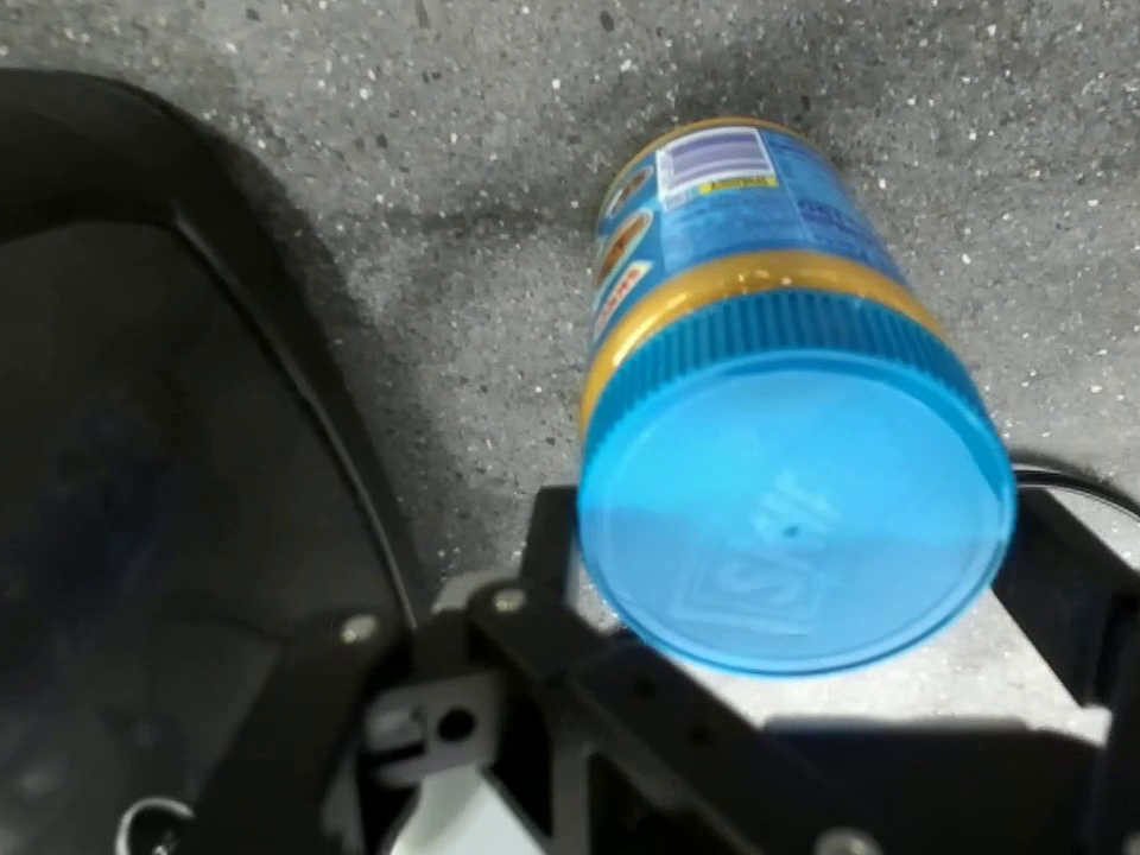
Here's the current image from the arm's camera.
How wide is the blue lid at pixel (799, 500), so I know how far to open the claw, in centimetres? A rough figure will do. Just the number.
7
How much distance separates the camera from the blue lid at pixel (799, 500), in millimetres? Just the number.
141
